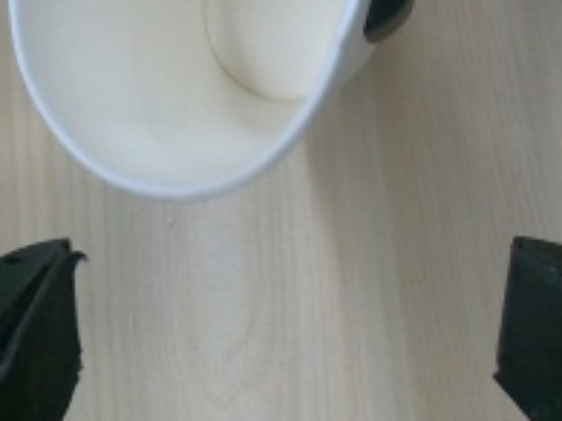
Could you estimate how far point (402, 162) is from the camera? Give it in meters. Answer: 0.230
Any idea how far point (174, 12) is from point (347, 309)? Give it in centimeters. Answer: 11.7
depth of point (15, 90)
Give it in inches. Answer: 10.7
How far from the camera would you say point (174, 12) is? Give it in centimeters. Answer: 16.5
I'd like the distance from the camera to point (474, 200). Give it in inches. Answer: 8.7
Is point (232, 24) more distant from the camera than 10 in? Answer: No.
